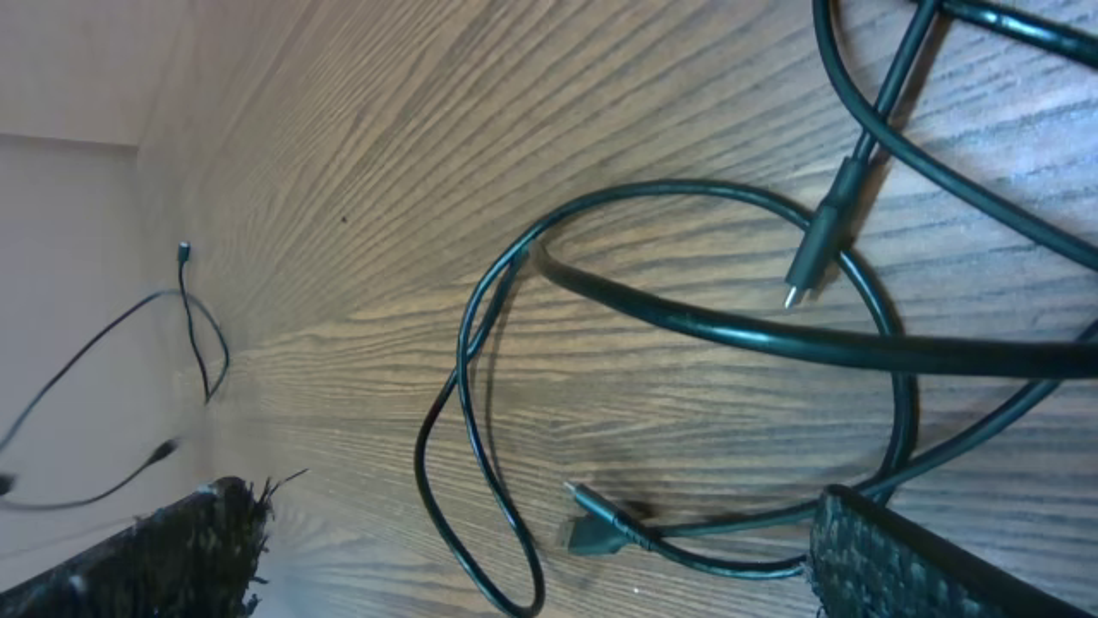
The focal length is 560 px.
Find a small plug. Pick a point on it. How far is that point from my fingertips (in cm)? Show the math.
Where the fingertips would meet: pixel (542, 511), depth ≈ 9.5 cm
Small plug: pixel (829, 230), depth ≈ 14.0 cm
Ahead = object depth − fingertip depth = 14.0 − 9.5 = 4.5 cm
Right of the fingertips ≈ 7.2 cm
Down from the fingertips ≈ -5.4 cm
Distance = √(ahead² + right² + down²) = √(4.5² + 7.2² + (-5.4)²) = 10.1 cm
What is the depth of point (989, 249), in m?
0.128
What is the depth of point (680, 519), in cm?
20.2
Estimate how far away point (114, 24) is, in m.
0.617
